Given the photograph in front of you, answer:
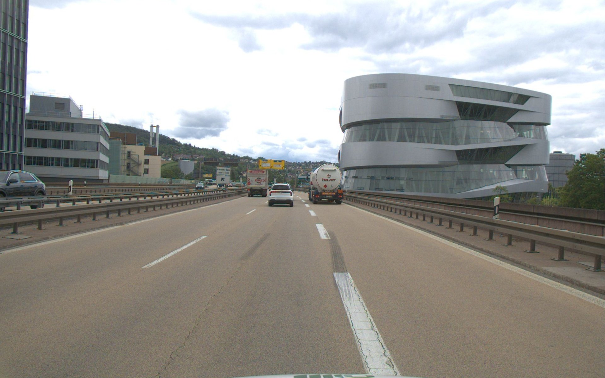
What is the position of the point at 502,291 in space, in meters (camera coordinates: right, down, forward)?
(2.96, 1.53, 7.71)

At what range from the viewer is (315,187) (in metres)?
50.5

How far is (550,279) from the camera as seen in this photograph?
883 centimetres

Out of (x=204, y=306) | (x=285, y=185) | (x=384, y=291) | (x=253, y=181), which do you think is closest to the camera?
(x=204, y=306)

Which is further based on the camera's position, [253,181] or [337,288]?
[253,181]

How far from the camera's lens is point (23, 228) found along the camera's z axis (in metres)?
15.0

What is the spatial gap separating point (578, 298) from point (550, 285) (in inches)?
36.3

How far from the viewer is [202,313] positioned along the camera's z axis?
6.13 meters

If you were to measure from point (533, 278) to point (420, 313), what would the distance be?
3.52 meters

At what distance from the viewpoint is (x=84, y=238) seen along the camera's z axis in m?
14.3

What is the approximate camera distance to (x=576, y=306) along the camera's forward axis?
6792mm

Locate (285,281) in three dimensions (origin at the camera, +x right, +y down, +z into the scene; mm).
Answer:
(-367, 1483, 8294)

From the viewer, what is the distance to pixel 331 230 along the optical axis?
17.9 m

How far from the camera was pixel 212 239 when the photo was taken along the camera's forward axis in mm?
14407

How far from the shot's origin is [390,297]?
7253 mm

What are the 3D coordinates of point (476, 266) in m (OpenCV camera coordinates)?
(3.41, 1.54, 10.23)

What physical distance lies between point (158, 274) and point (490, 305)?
5387mm

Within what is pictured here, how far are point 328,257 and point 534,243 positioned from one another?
4.98 m

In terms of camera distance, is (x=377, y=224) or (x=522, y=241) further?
(x=377, y=224)

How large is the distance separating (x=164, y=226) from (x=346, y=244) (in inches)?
308

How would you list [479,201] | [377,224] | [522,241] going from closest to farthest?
[522,241]
[479,201]
[377,224]

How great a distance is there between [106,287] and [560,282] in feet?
24.2
